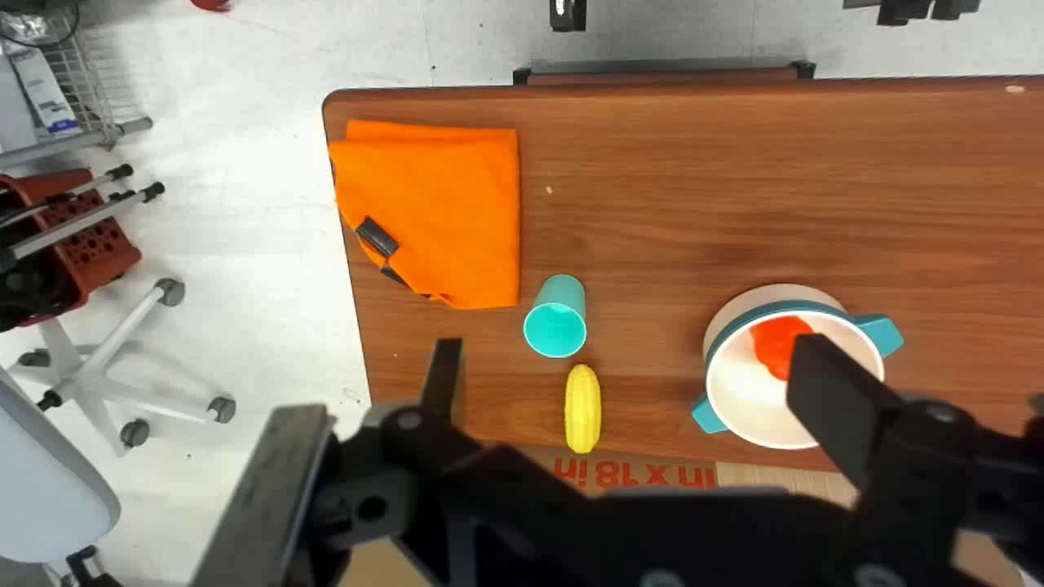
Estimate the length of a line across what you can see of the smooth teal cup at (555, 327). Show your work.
Real span ≈ 7.2 cm
Opposite edges: (555, 275), (555, 357)
Apparent span = 357 − 275 = 82 px
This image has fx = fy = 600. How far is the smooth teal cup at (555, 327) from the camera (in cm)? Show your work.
Distance from the camera = focal length × real span / apparent span = 600 × 7.2 / 82 = 52.7 cm
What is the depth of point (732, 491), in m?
0.098
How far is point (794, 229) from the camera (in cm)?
47.8
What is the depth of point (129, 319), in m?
1.533
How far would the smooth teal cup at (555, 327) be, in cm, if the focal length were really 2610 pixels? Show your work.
Distance from the camera = focal length × real span / apparent span = 2610 × 7.2 / 82 = 229.2 cm
